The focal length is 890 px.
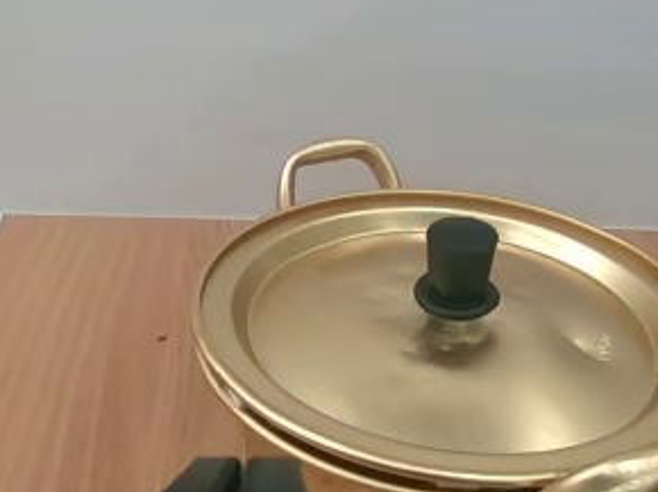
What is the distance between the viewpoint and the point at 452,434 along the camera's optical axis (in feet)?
0.787

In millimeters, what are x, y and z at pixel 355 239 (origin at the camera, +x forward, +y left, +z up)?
(344, -10, 2)

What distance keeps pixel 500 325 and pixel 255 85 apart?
0.756 ft

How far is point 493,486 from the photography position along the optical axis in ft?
0.717

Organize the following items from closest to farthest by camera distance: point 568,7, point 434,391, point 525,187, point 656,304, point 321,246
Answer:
point 434,391, point 656,304, point 321,246, point 568,7, point 525,187

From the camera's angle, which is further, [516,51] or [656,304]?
[516,51]

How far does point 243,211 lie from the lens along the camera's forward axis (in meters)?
0.497

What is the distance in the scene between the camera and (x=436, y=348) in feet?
0.885

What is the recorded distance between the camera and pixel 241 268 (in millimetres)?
309

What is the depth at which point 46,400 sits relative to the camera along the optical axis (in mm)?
355

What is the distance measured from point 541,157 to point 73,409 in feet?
0.921

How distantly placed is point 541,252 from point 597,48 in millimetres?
169

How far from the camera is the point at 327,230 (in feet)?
1.118

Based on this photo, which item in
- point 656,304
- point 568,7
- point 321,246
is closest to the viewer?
point 656,304

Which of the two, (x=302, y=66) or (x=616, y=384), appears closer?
(x=616, y=384)

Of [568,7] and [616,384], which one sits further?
[568,7]

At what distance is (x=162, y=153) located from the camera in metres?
0.478

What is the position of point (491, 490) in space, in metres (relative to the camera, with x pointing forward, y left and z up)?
(0.222, -0.041, -0.062)

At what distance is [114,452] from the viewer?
1.082 ft

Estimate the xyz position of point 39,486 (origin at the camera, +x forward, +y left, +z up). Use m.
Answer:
(0.313, 0.103, -0.086)

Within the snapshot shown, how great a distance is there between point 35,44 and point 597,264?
0.294 metres

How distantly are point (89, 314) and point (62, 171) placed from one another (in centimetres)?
10.5

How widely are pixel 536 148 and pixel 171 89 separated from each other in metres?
0.198
